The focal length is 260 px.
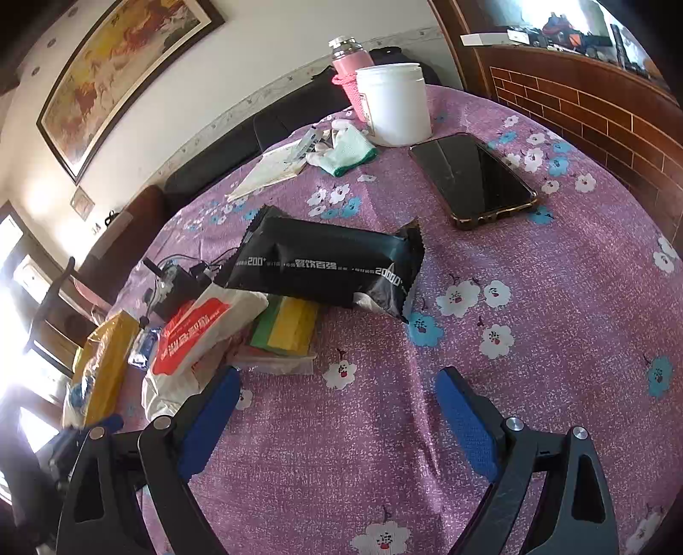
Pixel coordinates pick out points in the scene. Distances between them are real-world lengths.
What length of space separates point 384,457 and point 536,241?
6.33 inches

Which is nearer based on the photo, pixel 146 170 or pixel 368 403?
pixel 368 403

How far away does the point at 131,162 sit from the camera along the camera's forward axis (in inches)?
54.46

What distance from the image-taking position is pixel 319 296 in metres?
0.165

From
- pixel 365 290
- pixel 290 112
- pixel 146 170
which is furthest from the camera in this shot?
pixel 146 170

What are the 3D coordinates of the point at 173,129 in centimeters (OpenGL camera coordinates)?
(-114.8, 115.5, -129.0)

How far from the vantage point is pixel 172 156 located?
4.684 feet

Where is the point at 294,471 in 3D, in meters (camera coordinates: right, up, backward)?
(-0.023, -0.097, -0.118)

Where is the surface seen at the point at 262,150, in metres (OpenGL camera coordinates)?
(-0.419, 0.807, -1.270)

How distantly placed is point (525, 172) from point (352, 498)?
272 mm

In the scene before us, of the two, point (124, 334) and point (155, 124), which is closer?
point (124, 334)

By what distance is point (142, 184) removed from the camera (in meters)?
1.536

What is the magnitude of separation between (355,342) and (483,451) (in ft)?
0.331

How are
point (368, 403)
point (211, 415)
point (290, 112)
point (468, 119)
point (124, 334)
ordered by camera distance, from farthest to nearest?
point (290, 112)
point (124, 334)
point (468, 119)
point (368, 403)
point (211, 415)

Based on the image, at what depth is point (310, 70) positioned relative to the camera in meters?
1.140

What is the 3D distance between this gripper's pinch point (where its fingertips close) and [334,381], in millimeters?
22

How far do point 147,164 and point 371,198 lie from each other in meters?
2.110

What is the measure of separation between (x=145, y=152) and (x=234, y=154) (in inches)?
33.98

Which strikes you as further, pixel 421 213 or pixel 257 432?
pixel 421 213

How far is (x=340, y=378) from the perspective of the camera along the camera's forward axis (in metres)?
0.145

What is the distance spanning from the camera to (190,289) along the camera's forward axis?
0.238m

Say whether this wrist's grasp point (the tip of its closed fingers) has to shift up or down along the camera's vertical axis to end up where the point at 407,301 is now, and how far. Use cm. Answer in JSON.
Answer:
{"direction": "up", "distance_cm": 3.3}

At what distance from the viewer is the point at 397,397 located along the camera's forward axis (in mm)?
124

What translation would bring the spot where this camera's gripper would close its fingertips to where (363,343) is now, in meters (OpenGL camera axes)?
(0.014, 0.008, -0.022)

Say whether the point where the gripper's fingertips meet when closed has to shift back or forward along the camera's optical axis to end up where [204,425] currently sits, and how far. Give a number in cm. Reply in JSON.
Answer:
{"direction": "back", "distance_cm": 5.5}

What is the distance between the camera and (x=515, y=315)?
0.388 feet

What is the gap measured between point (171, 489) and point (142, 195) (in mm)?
2089
